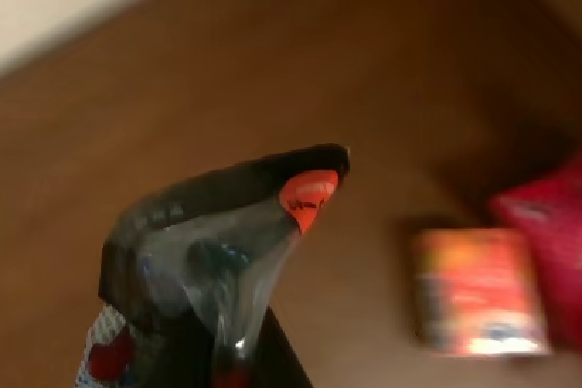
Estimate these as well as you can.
(1) For my lab report, what is the width of the orange box at (485, 319)?
Solution: about 7.6 cm
(2) What depth does the camera see the orange box at (485, 319) at?
Solution: about 27.6 cm
